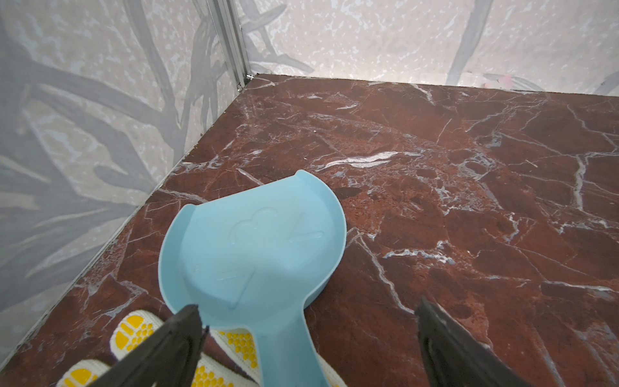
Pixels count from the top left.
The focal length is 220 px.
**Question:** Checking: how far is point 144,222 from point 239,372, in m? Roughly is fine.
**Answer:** 0.16 meters

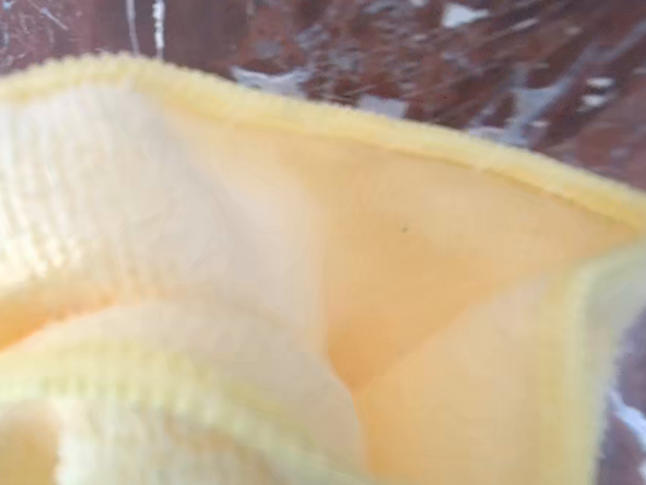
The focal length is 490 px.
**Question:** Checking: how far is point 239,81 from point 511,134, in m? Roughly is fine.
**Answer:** 0.07 meters

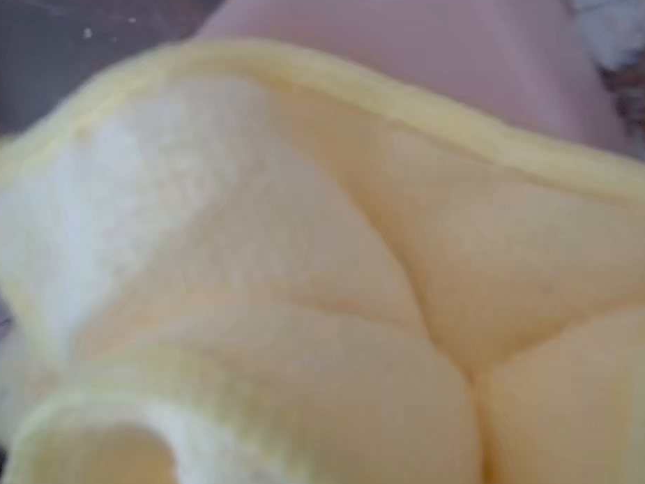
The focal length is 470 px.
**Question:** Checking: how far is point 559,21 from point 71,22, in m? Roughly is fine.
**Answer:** 0.13 meters

